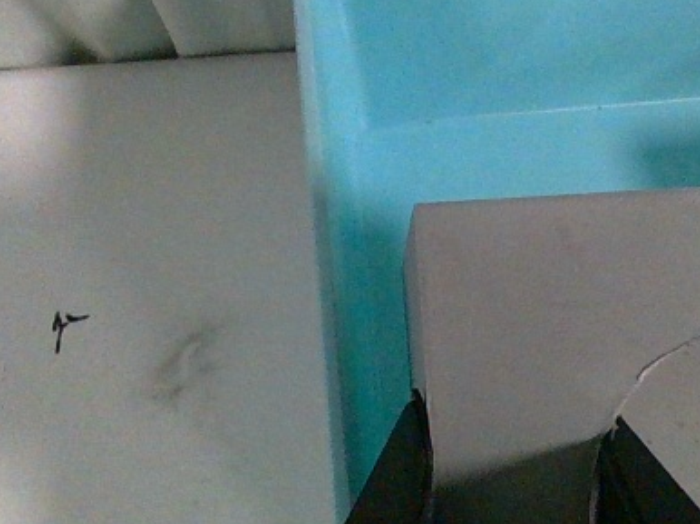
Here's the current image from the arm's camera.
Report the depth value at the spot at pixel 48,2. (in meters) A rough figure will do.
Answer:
About 0.27 meters.
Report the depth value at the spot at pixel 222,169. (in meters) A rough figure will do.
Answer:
About 0.29 meters.
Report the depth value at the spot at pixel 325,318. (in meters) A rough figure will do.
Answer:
About 0.15 meters.
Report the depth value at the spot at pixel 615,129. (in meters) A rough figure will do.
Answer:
About 0.28 meters.
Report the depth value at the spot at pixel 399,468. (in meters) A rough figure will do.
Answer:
About 0.08 meters.
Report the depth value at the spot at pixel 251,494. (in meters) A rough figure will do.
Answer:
About 0.24 meters.
